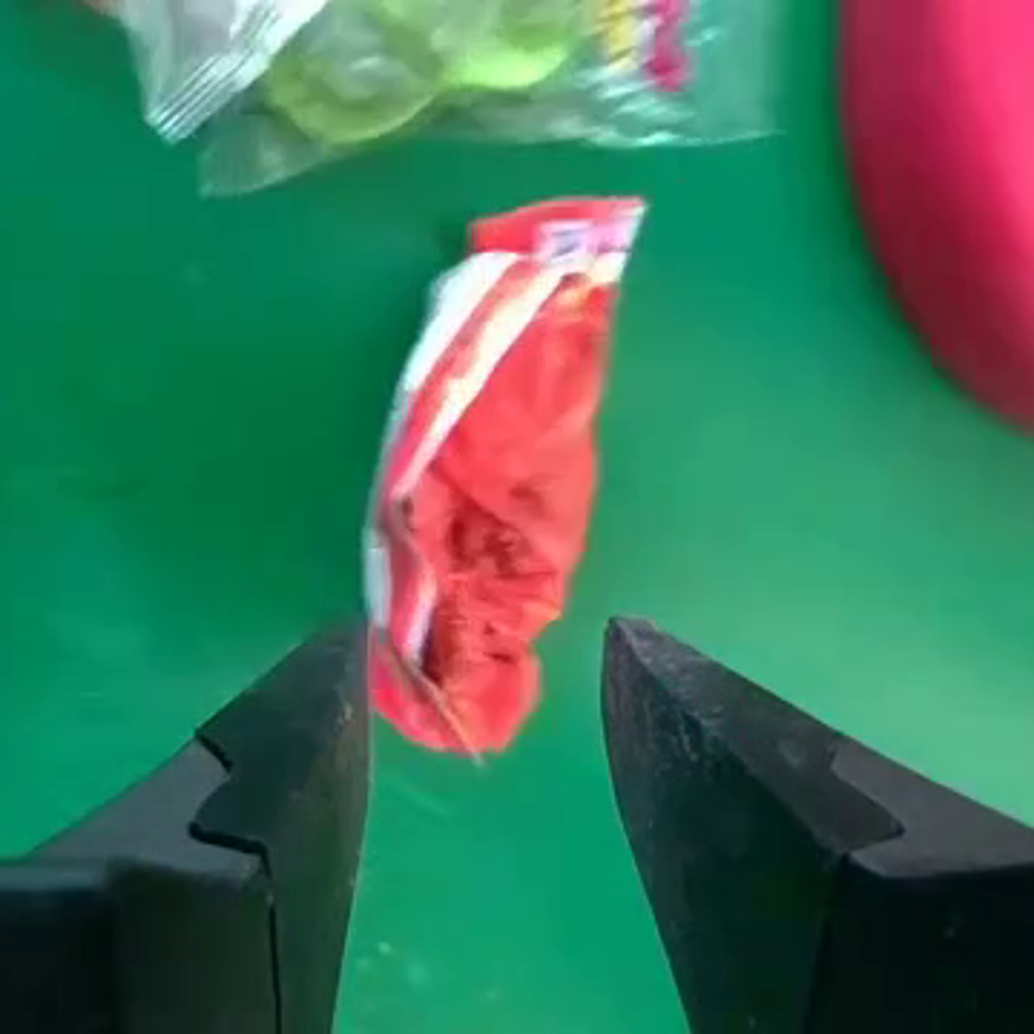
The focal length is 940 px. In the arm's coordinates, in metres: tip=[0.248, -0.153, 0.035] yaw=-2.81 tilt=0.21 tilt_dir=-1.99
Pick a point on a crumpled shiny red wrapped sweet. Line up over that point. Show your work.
Crumpled shiny red wrapped sweet: pixel (495, 504)
Where the gripper would land: (477, 615)
Error right in the image ≈ 0.002 m
Error up in the image ≈ 0.016 m
Image right, in the arm's axes = (cos(yaw), sin(yaw)) = (cos(-2.81), sin(-2.81)) = (-0.946, -0.326)
Image up, in the arm's axes = (-sin(yaw), cos(yaw)) = (0.326, -0.946)
Move = error right · image right + error up · image up = 0.002 · (-0.946, -0.326) + 0.016 · (0.326, -0.946) = (0.003, -0.016) m
Goal = tip + move = (0.248, -0.153) + (0.003, -0.016) = (0.251, -0.169) m
Length of the move = √(0.003² + (-0.016)²) = 0.016 m
Lined up to begin with (within 0.02 m)? 0.016 < 0.02, so yes
